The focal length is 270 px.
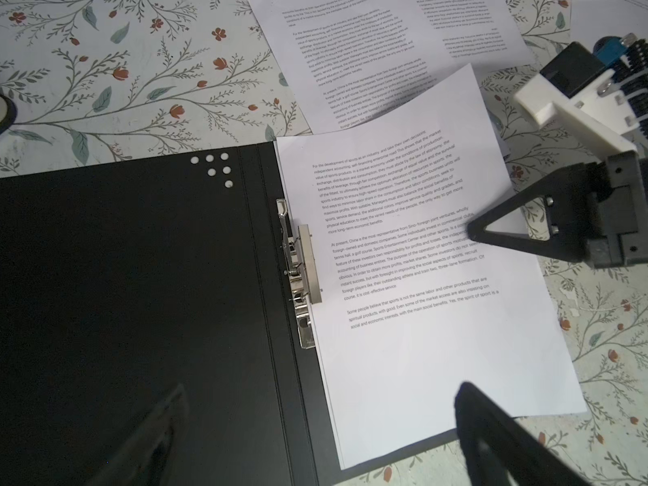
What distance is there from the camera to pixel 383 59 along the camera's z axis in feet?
1.12

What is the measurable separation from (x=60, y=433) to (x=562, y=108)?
17.82 inches

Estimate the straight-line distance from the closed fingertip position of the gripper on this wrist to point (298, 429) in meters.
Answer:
0.17

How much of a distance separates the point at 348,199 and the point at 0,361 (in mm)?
330

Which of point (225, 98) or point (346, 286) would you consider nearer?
point (346, 286)

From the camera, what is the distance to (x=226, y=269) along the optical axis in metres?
0.26

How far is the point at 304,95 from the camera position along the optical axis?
0.32m

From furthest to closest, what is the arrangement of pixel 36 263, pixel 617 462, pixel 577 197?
1. pixel 617 462
2. pixel 36 263
3. pixel 577 197

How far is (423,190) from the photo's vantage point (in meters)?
0.30

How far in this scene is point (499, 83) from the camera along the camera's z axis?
0.36m

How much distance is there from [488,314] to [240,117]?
0.33 meters

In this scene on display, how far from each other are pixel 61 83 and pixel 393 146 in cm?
36.1

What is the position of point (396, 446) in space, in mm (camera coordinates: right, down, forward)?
(64, 169, 242)

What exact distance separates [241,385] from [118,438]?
0.602ft

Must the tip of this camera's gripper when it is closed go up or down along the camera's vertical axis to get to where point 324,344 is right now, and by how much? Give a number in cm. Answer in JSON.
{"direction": "down", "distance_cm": 3.8}

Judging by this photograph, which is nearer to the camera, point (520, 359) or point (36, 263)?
point (36, 263)

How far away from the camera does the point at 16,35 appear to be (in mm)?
288

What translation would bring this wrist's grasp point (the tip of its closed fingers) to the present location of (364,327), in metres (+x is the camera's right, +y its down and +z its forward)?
(0.041, 0.025, 0.169)

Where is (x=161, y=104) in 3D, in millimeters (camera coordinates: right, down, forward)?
(-176, -140, 291)

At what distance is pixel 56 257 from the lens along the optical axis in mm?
242

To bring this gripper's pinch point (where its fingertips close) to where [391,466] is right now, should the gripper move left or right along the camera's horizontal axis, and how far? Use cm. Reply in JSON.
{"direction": "right", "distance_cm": 6.1}

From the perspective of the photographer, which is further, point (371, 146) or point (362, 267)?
point (371, 146)

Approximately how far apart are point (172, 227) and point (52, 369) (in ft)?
0.47

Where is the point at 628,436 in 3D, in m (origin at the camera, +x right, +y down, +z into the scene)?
(0.300, 0.178, 0.273)

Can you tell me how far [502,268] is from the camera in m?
0.29

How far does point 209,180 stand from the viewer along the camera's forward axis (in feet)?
0.91

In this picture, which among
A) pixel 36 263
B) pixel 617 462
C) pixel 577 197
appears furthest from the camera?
pixel 617 462
